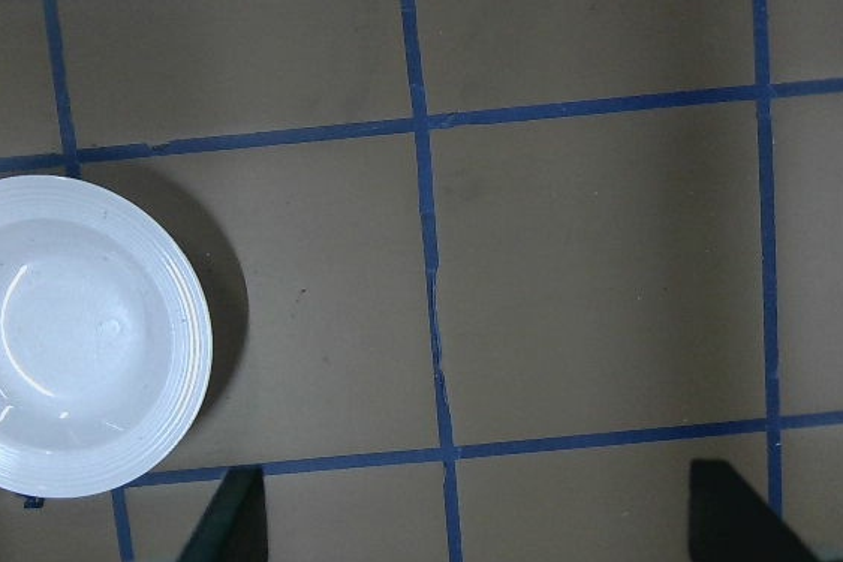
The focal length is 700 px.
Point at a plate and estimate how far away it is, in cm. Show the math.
Location: (65, 334)
Edges: (76, 180), (76, 496)
Apparent span = 496 − 180 = 316 px
True span ≈ 21.8 cm
Distance from the camera = focal length × true span / apparent span = 700 × 21.8 / 316 = 48.3 cm
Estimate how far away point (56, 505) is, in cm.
51.4
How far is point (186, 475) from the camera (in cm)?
51.1
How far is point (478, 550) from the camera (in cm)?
51.8
